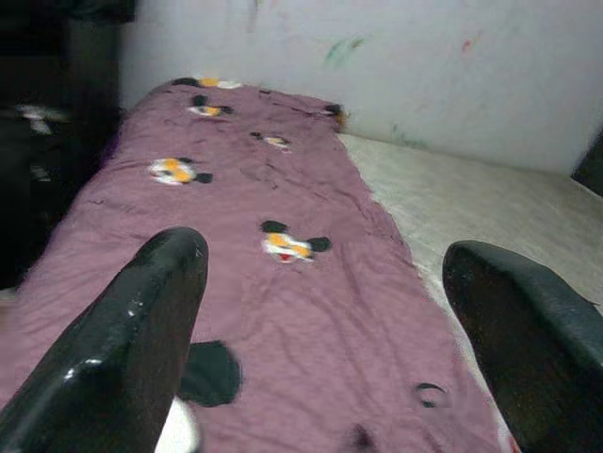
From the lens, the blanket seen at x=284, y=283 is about 61 cm away.
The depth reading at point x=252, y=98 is 124 cm.
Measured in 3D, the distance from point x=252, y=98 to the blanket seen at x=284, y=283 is 81 cm.
